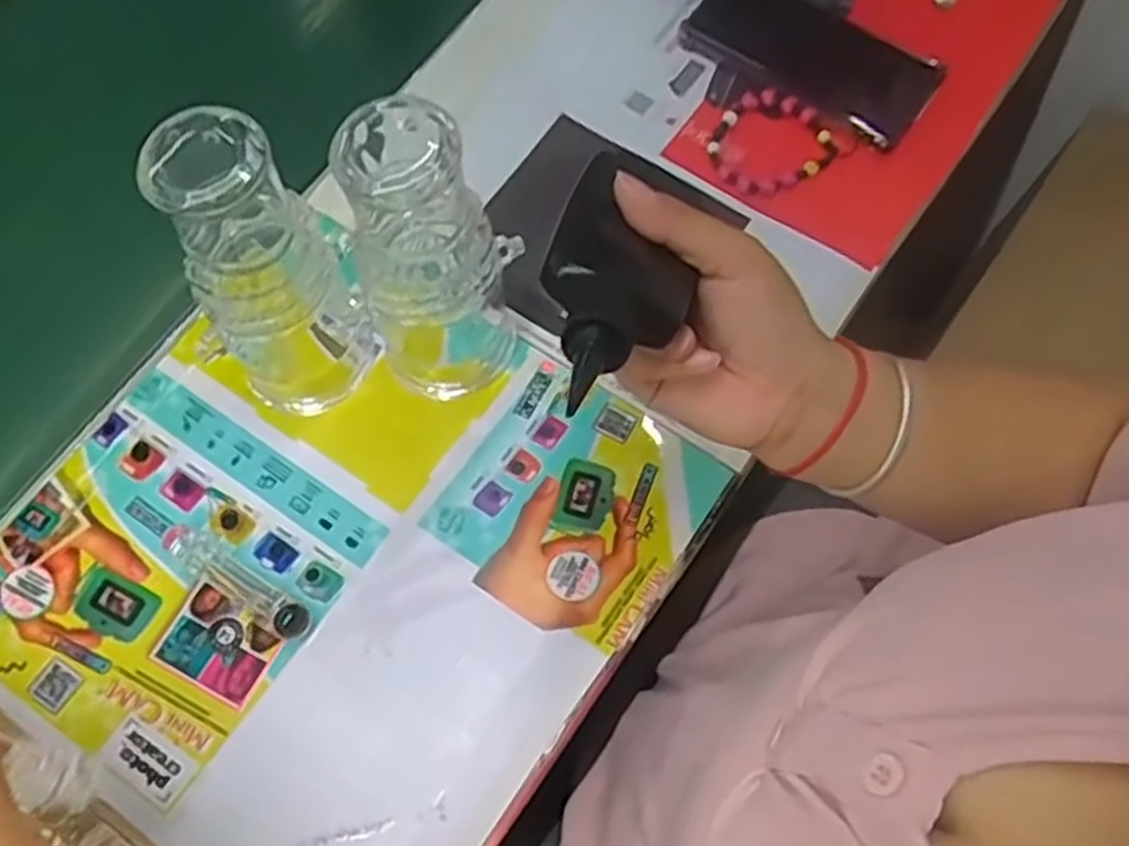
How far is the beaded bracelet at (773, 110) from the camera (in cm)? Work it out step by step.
Endpoints: (726, 184), (809, 107)
True size ≈ 7.3 cm
Size in the image = √((809 − 726)² + (184 − 107)²) = 113 px
Focal length ≈ 840 px
Depth = focal length × true size ÷ size in the image = 840 × 7.3 ÷ 113 = 54.3 cm
